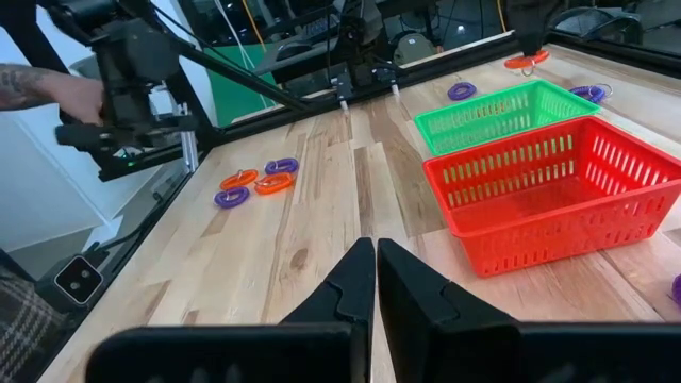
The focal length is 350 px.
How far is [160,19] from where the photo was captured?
2.114 feet

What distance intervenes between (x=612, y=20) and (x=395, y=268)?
2.334ft

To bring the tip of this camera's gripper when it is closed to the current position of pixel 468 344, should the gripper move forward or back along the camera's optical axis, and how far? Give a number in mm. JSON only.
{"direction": "back", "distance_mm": 62}

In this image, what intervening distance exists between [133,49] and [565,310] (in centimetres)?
45.0

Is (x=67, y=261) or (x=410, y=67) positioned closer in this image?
(x=67, y=261)

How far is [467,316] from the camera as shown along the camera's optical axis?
6.0 centimetres

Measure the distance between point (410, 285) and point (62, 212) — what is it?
113.89 inches

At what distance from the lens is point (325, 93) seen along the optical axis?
0.779m

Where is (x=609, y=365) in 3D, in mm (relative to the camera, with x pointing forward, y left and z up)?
(35, -27, -18)

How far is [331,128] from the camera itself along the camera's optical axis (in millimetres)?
640

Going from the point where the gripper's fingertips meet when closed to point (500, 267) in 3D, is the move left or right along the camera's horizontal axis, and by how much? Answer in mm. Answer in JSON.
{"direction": "right", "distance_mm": 107}

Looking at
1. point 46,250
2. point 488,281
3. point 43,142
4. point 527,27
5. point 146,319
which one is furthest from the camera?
point 46,250

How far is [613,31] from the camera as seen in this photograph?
1.858ft

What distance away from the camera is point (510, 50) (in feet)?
2.248

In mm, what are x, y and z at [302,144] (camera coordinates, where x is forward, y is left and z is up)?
(616, 72, 87)

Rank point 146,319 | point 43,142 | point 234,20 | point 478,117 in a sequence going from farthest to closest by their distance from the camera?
1. point 234,20
2. point 43,142
3. point 478,117
4. point 146,319

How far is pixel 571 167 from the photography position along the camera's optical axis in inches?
12.71

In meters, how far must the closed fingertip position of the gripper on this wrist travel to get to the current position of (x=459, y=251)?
0.211

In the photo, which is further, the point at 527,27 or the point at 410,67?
the point at 410,67

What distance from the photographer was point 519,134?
31.4 centimetres

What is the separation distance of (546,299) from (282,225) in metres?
0.282

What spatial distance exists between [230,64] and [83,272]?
476 mm

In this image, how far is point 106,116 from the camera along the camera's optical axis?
1.247 ft

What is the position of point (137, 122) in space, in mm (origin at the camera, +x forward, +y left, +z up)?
(380, 228, 78)

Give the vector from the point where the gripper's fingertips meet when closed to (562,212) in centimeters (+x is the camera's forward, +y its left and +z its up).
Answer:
(11.7, -13.4, 0.6)

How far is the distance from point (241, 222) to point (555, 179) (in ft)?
1.193

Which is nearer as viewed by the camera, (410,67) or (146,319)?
(146,319)
